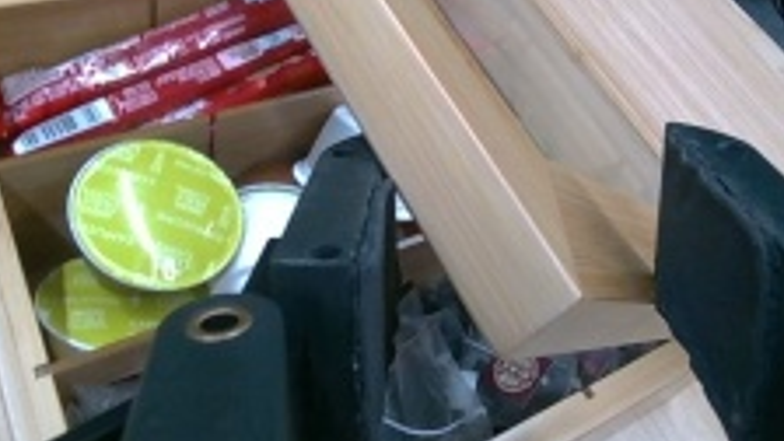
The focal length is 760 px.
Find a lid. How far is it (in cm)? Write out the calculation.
Position in the image: (152, 197)
Edges: (68, 215), (239, 215)
Apparent size = 239 − 68 = 171 px
Physical size ≈ 5.1 cm
Depth = focal length × physical size / apparent size = 760 × 5.1 / 171 = 22.7 cm
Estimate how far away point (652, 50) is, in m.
0.475
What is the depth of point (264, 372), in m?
0.060
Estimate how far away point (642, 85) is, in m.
0.451
